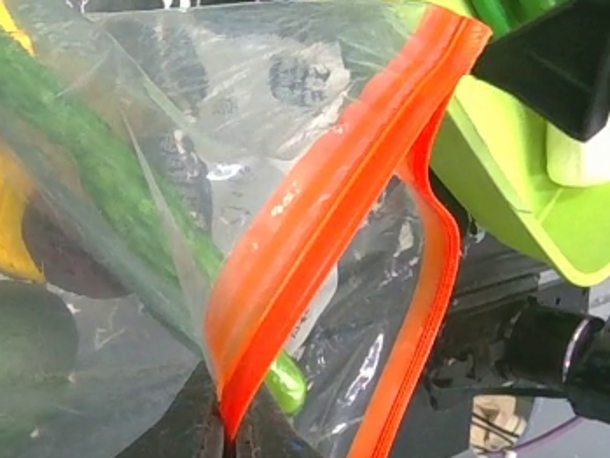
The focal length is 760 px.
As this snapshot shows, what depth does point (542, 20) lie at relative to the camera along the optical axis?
1.173ft

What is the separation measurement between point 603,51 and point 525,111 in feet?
0.78

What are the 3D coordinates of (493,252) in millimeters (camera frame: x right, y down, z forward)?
(141, 19, 585)

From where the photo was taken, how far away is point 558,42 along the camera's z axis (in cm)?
35.4

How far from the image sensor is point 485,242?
57.3 centimetres

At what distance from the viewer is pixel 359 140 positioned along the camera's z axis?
0.400ft

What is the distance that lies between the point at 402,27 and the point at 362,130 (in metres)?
0.04

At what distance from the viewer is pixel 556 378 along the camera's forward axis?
54.8cm

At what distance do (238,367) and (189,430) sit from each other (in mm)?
11

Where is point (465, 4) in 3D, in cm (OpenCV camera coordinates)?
(10.3, -14.4, 51.3)

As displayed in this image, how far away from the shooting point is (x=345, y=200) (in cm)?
11.7

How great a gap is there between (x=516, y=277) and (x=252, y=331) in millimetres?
531

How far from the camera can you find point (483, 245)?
574 millimetres

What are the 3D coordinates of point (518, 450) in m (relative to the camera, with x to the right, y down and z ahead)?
(0.181, 0.189, 0.649)

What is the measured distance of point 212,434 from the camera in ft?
0.34

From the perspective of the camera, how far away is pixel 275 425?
0.354 ft
